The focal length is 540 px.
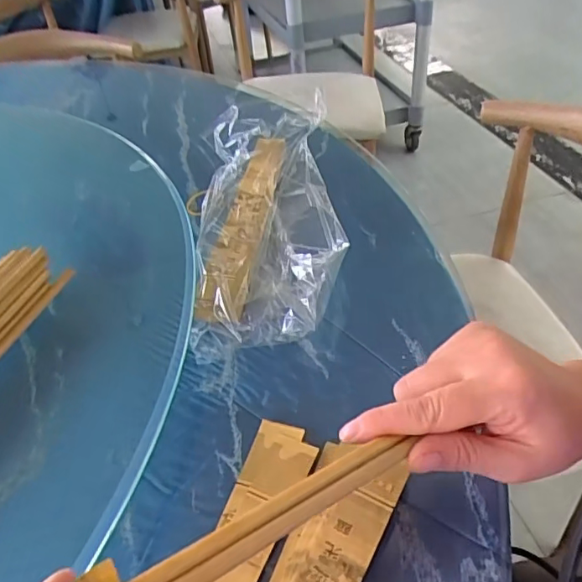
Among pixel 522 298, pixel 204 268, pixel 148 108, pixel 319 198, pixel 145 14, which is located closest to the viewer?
pixel 204 268

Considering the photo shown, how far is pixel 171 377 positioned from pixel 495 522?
24.2 cm

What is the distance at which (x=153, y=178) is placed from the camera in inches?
22.66

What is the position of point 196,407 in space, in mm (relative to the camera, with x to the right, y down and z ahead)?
(-69, 85, 394)

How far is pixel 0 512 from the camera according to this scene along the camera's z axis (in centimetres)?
34.5

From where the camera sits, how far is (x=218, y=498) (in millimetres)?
342

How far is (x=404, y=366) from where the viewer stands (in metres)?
0.401

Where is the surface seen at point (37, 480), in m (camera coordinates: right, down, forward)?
(-0.169, 0.126, 0.361)

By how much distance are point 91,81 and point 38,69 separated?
3.56 inches

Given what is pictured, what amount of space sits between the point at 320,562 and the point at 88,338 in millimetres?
269

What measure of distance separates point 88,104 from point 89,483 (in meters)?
0.645

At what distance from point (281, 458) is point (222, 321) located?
0.395 feet

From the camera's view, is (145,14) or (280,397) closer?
(280,397)

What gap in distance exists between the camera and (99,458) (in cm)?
36.4

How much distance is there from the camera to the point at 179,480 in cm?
35.3

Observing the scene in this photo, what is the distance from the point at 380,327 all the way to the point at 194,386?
0.155m

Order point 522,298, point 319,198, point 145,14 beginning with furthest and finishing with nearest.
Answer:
point 145,14 → point 522,298 → point 319,198

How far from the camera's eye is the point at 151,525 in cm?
33.3

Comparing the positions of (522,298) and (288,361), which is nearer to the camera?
(288,361)

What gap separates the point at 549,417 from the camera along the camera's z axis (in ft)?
0.813

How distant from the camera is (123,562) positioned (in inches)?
12.53

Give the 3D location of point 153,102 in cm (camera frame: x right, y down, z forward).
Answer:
(-19.9, -27.3, 78.4)

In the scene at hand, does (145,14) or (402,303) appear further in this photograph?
(145,14)
